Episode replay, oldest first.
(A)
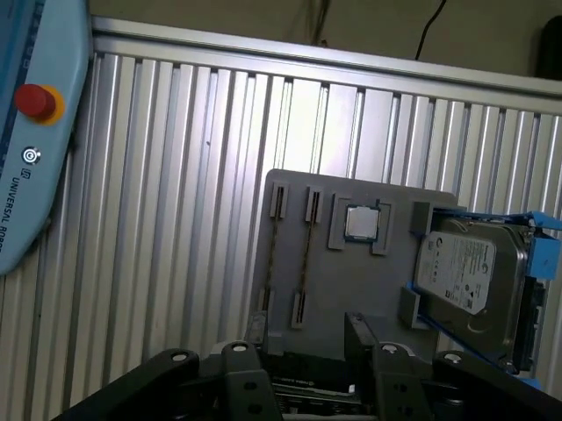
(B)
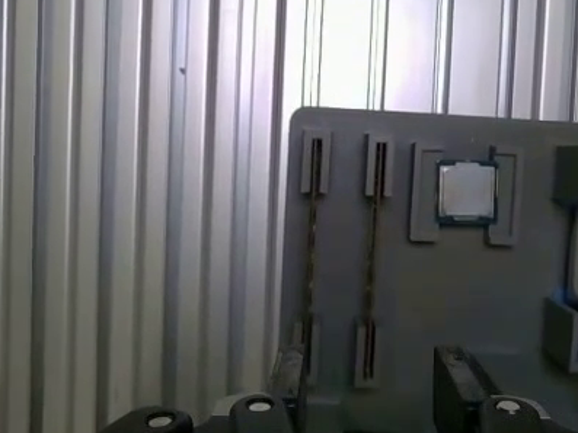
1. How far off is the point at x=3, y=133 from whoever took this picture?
14.0 inches, roughly.
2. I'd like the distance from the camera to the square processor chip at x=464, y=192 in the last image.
12.9 inches, roughly.
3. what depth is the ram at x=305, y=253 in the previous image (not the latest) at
The camera is 14.5 inches from the ram at x=305, y=253 in the previous image (not the latest).
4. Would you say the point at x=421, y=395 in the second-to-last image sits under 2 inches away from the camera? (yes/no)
no
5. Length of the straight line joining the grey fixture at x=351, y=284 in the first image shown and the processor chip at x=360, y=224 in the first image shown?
About 2.6 inches, straight-line.
